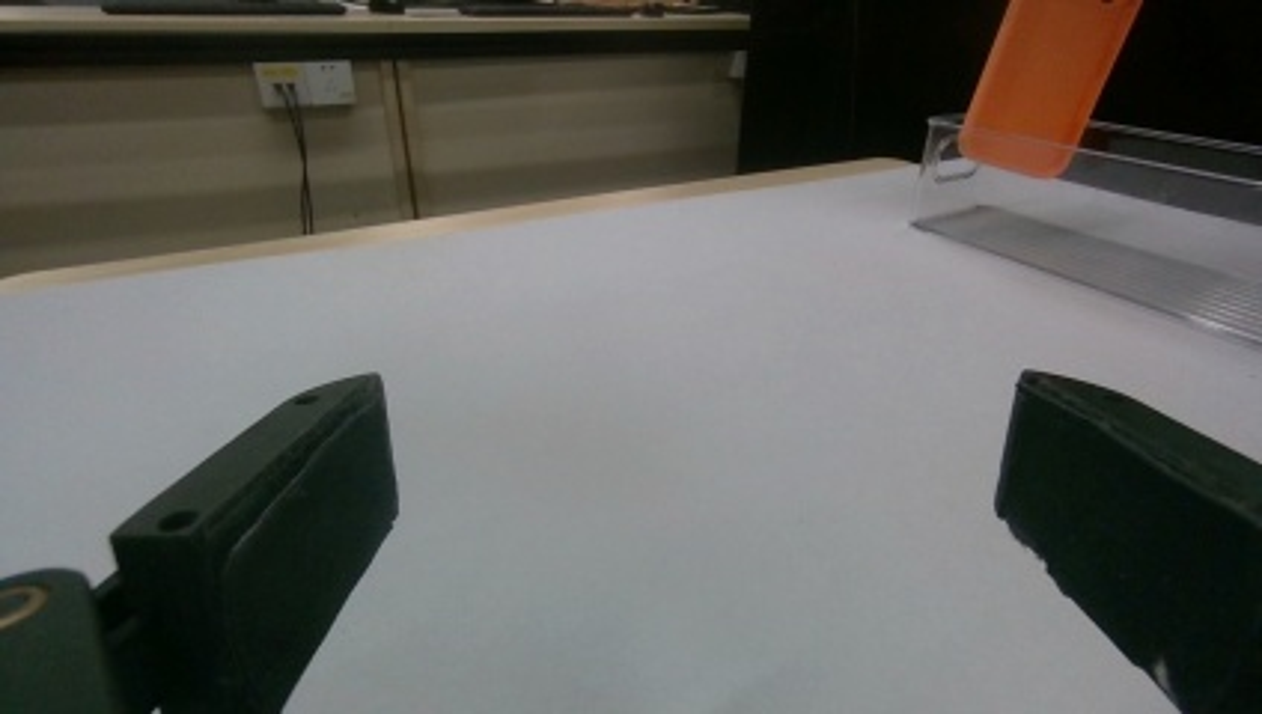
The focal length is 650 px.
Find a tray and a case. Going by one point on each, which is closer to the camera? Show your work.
Tray: at (1099, 224), depth ~ 36.9 cm
Case: at (1043, 75), depth ~ 41.0 cm
Compare the depths: 36.9 < 41.0
Answer: tray
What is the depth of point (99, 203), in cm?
115.7
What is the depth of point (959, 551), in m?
0.198
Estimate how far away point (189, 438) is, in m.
0.234
